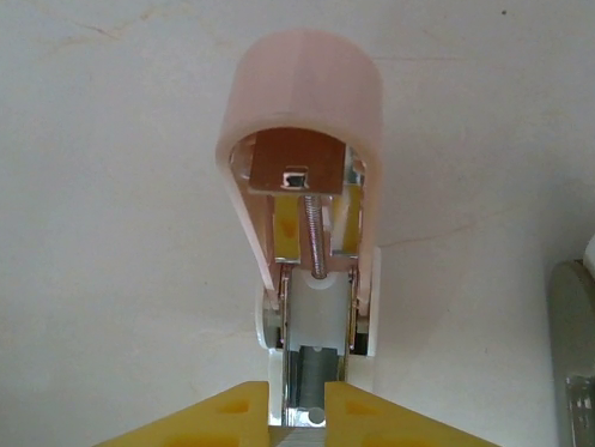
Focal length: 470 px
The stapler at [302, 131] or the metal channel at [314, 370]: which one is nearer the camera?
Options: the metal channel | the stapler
the stapler
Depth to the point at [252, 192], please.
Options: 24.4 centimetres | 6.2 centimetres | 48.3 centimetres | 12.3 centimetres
6.2 centimetres
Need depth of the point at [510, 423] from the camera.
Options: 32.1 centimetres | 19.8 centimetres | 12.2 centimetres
12.2 centimetres
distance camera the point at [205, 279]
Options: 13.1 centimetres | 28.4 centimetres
13.1 centimetres
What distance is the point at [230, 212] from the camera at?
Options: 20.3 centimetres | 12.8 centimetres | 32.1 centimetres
12.8 centimetres
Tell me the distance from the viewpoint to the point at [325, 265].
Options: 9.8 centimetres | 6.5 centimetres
9.8 centimetres
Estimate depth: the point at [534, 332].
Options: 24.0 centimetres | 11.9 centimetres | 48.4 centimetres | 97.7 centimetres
11.9 centimetres
